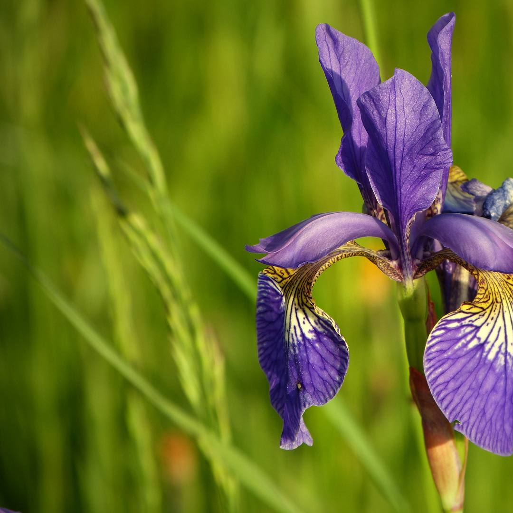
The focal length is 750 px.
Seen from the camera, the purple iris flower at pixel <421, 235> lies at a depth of 150 millimetres.
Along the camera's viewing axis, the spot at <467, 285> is 162 millimetres out.
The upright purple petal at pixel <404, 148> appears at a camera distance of 146 millimetres.
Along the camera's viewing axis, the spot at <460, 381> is 133 millimetres out.
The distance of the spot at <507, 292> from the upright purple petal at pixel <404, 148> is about 34 millimetres.
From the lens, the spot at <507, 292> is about 146 millimetres away.
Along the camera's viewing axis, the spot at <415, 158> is 146 millimetres out.
